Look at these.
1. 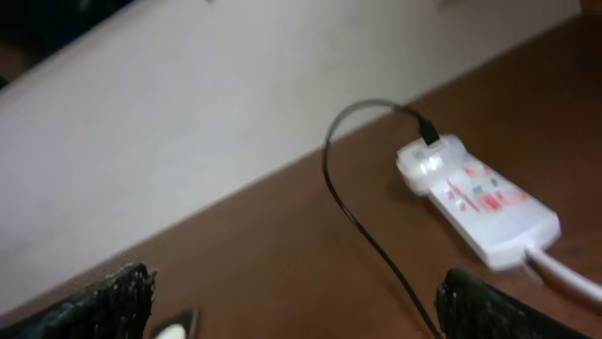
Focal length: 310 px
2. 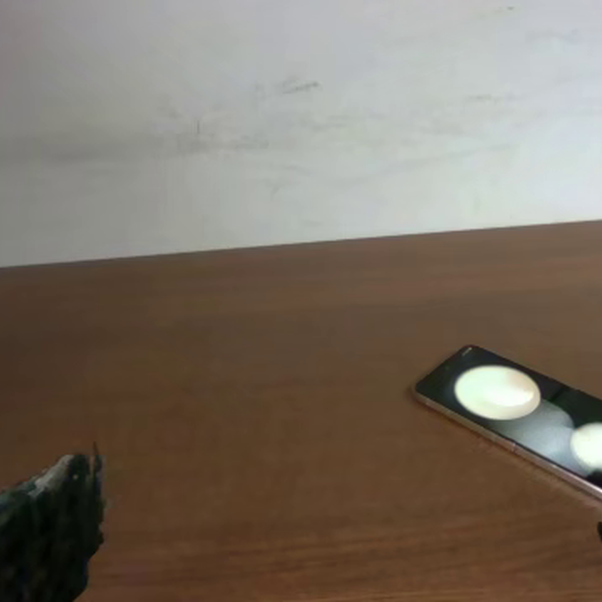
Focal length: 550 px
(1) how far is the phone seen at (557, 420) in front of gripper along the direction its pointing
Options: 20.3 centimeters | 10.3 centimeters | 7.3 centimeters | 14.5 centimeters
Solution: 20.3 centimeters
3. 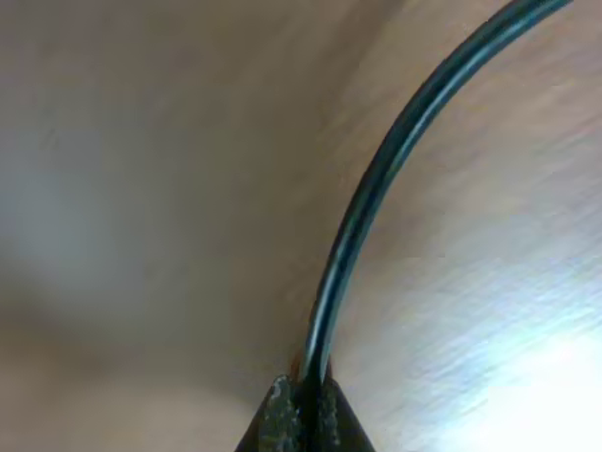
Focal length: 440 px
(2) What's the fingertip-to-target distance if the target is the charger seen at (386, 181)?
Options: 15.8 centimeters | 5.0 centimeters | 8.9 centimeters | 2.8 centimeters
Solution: 5.0 centimeters
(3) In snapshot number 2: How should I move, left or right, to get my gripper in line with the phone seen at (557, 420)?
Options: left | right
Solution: right
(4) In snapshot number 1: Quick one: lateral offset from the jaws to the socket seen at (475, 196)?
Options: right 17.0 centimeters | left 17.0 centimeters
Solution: right 17.0 centimeters
